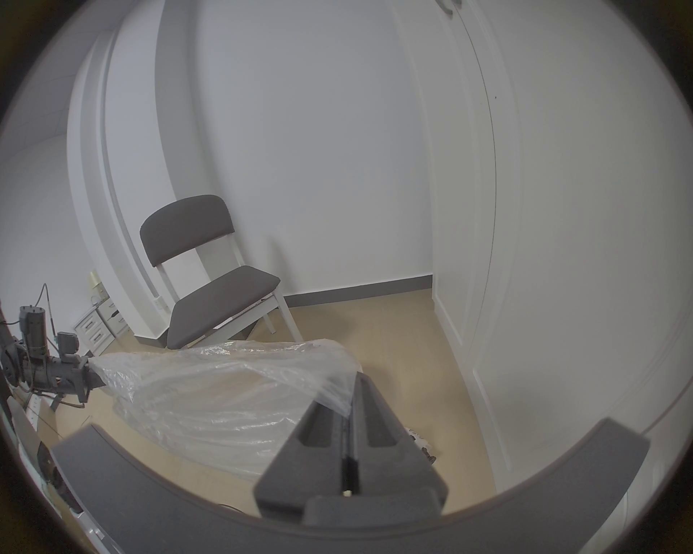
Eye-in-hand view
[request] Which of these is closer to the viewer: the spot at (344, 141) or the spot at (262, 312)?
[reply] The spot at (262, 312).
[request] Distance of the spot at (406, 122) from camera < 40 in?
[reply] Yes.
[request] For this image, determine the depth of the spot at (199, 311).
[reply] Around 18.8 in.
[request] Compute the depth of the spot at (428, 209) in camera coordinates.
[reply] Around 33.6 in.
